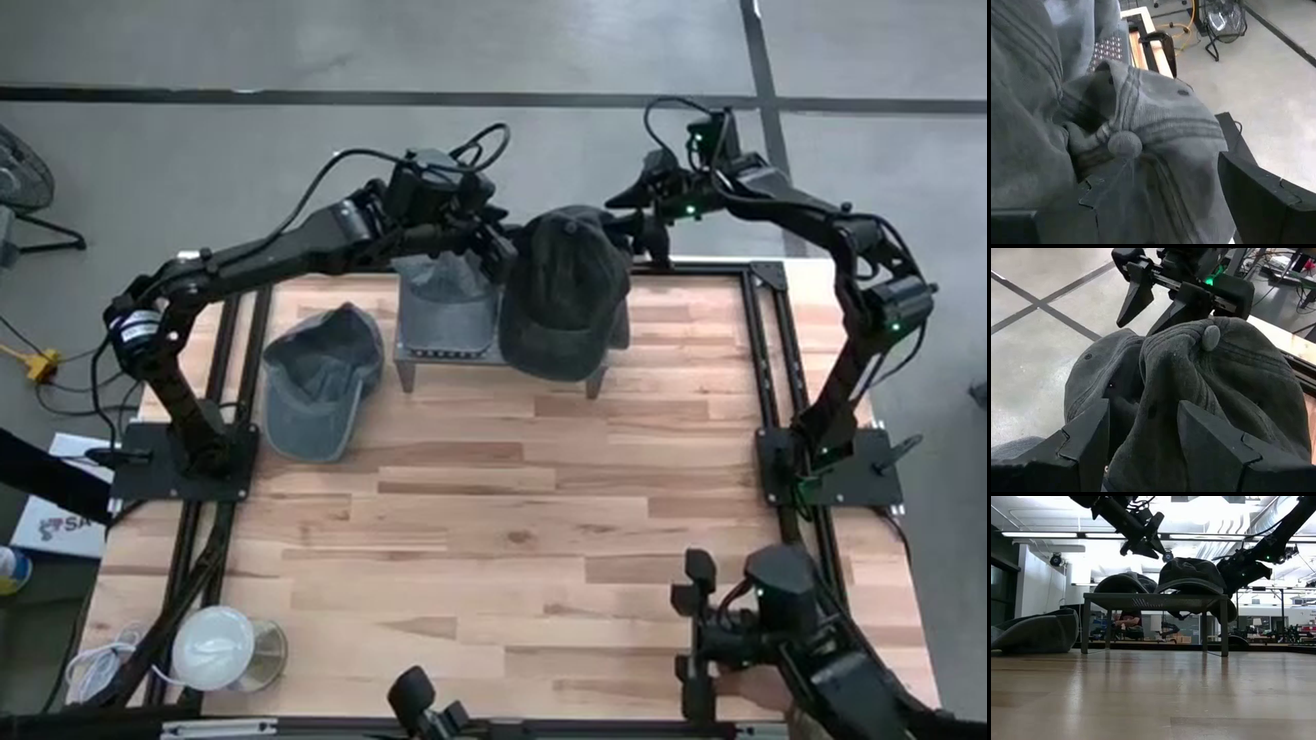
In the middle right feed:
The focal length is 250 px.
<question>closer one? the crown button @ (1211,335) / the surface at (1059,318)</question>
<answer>crown button @ (1211,335)</answer>
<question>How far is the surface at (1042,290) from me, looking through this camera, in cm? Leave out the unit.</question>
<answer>204.2</answer>
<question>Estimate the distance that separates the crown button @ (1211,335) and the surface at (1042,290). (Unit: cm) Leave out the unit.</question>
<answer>223.4</answer>
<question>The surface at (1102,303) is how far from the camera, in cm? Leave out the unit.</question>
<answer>206.1</answer>
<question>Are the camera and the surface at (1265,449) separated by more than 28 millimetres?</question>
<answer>Yes.</answer>
